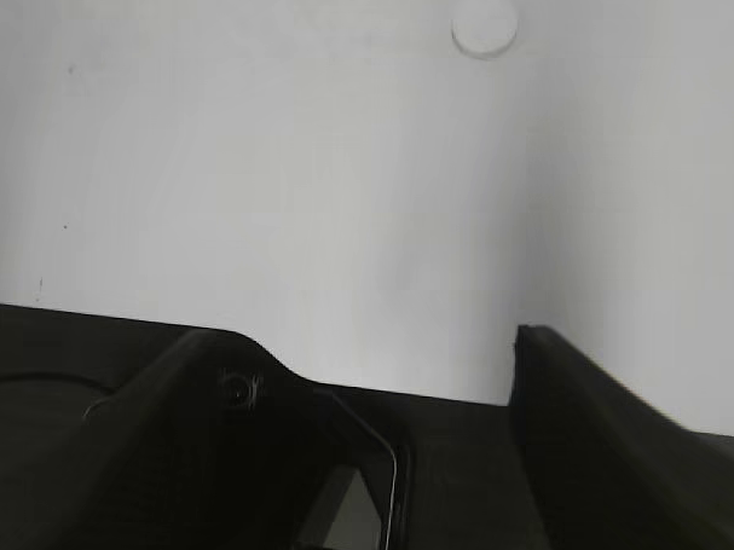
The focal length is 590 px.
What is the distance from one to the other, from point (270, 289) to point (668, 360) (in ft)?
0.769

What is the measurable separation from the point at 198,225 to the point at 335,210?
0.088 m

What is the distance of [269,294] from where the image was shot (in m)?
0.368

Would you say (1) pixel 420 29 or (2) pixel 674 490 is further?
(1) pixel 420 29

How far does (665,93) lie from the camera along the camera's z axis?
0.346m

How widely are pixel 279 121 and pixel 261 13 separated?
0.073 metres

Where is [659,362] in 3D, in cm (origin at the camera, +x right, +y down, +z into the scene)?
(16.5, 4.9, 33.7)

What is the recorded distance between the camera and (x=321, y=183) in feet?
1.209

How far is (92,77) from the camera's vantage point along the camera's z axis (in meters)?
0.393

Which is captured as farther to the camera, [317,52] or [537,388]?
[317,52]

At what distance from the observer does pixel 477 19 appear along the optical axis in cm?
36.2

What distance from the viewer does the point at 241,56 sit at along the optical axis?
381 mm

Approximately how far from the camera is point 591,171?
0.349 metres

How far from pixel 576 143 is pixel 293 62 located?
0.601 ft

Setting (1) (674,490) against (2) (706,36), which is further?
(2) (706,36)

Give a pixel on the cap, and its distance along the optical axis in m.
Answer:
(485, 24), 0.361 m

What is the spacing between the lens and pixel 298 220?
0.369 m

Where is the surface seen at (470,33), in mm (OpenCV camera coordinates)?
(64, -150, 362)
